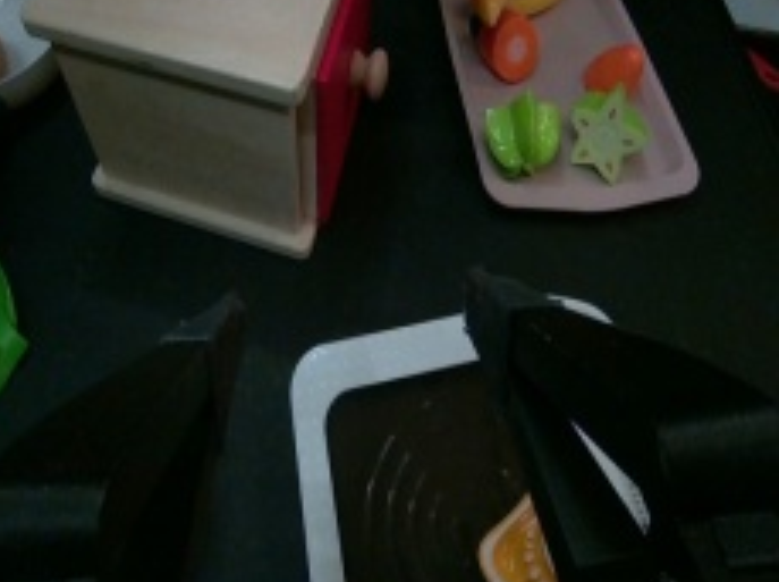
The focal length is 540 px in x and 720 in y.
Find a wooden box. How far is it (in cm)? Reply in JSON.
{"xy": [216, 22], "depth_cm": 26.9}
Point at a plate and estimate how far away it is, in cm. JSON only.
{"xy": [335, 481], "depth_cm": 27.9}
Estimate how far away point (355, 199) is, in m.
0.367
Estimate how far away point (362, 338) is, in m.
0.311
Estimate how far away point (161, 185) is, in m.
0.345
